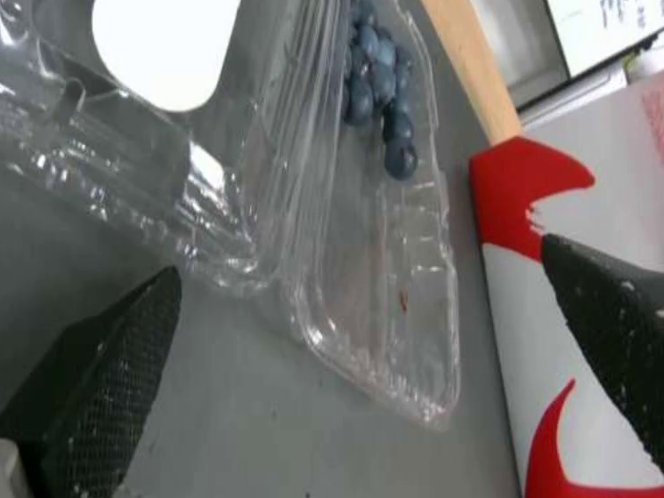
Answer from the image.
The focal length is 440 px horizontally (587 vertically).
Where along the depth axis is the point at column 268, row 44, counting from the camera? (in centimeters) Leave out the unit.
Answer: 19.1
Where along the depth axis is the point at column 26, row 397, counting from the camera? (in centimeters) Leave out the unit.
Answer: 7.1
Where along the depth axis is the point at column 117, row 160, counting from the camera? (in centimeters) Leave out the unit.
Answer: 12.0
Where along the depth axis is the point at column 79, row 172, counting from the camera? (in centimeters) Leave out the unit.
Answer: 11.0
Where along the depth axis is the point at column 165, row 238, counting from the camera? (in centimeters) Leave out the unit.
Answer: 12.7
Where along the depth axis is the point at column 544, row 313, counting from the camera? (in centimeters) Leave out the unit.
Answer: 33.8
